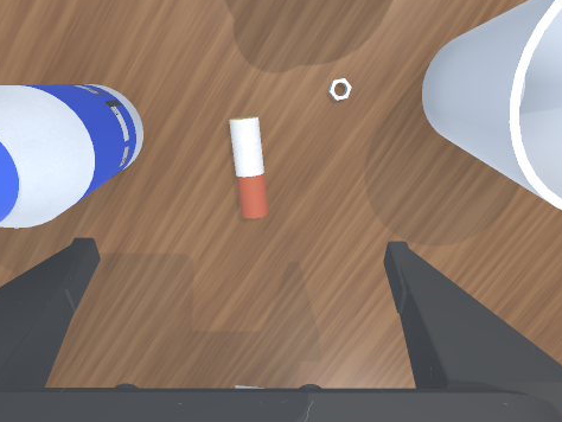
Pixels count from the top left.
### Depth to the cup at (x=550, y=101), please.
20.4 centimetres

### depth of pixel (x=248, y=17)
20.4 centimetres

### Need depth of the battery at (x=249, y=166) from the camera.
21.0 centimetres

